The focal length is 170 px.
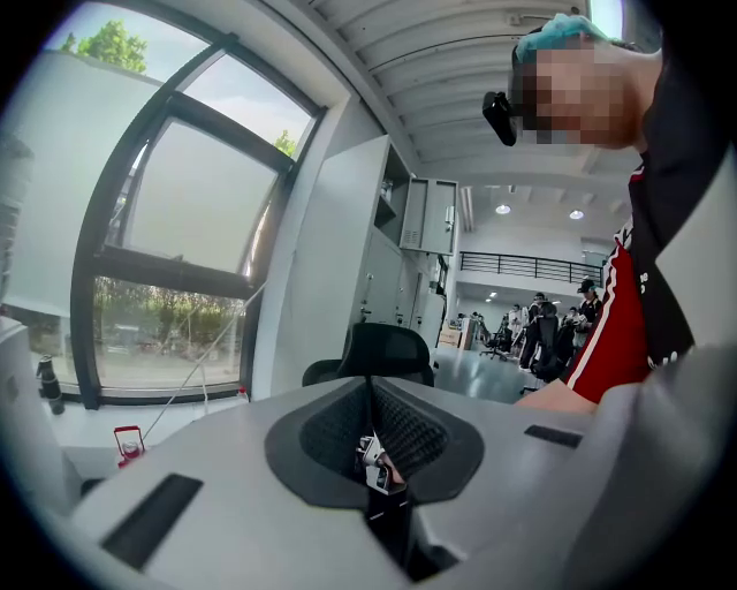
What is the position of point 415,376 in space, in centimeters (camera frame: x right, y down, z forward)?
(18.3, 34.8, 65.8)

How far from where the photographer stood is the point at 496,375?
2584 millimetres

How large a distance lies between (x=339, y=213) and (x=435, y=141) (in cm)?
183.1

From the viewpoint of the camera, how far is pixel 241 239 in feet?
3.10

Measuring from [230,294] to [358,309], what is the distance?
77.7 cm

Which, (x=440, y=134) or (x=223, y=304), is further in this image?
(x=440, y=134)

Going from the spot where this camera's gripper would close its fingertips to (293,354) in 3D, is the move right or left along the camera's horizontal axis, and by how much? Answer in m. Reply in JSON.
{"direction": "left", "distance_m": 0.348}

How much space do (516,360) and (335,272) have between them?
5115 millimetres

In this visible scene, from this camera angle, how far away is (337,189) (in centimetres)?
71.9

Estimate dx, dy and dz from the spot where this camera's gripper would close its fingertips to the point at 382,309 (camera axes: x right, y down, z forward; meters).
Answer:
(0.047, 0.026, 0.642)

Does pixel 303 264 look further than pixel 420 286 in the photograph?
No

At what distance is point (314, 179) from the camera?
0.86m

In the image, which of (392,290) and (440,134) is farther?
(440,134)

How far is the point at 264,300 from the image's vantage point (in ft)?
3.04

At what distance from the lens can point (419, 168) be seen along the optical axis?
6.359ft

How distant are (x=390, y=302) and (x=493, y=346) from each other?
448.2 cm

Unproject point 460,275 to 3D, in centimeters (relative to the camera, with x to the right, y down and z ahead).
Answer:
(291.8, -49.6, 529.3)

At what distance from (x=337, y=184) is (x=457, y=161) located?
1841mm

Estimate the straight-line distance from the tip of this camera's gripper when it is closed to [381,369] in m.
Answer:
0.51

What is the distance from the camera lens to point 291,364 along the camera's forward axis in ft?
2.31

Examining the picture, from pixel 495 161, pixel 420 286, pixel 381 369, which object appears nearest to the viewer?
pixel 381 369

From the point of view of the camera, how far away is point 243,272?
1.00m

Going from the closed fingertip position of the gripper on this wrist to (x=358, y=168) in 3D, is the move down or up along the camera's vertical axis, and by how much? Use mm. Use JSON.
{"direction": "up", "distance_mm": 592}

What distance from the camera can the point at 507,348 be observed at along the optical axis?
368.5cm

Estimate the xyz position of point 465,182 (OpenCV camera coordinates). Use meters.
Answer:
(1.140, -1.299, 1.734)

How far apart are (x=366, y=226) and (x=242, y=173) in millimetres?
952

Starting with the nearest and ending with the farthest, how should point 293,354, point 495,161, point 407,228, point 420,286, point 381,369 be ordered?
point 381,369, point 293,354, point 407,228, point 420,286, point 495,161
